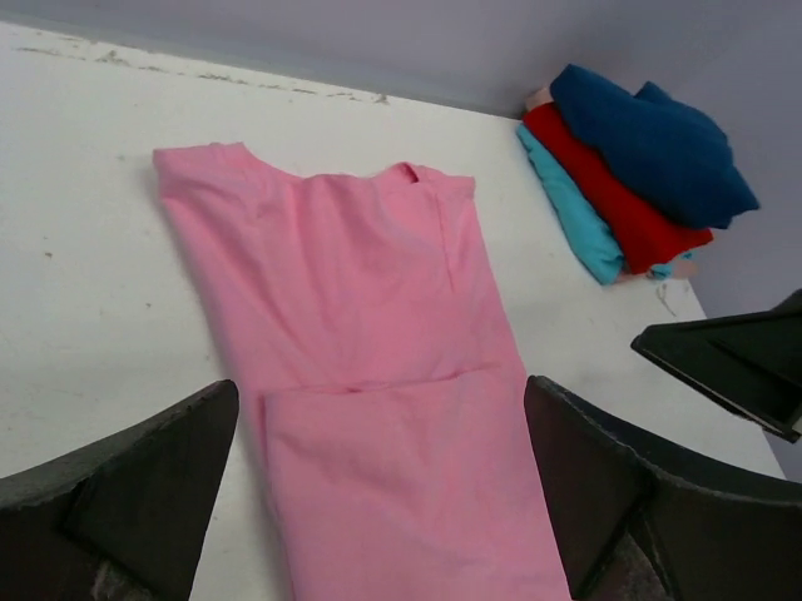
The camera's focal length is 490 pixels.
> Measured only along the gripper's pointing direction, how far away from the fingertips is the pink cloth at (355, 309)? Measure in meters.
0.155 m
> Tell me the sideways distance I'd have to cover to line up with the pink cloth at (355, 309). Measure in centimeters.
Left: 3.0 cm
